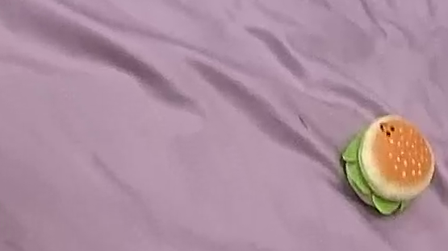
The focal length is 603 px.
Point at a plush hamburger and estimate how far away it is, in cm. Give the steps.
Location: (388, 164)
Opposite edges: (359, 131), (418, 196)
Size in pixels = √((418 − 359)² + (196 − 131)²) = 88 px
True size ≈ 5.1 cm
Distance = focal length × true size / size in pixels = 603 × 5.1 / 88 = 34.9 cm
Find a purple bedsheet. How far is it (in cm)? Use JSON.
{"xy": [168, 20], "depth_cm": 36.2}
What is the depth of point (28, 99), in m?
0.306
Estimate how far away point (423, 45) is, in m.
0.430
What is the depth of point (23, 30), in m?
0.325
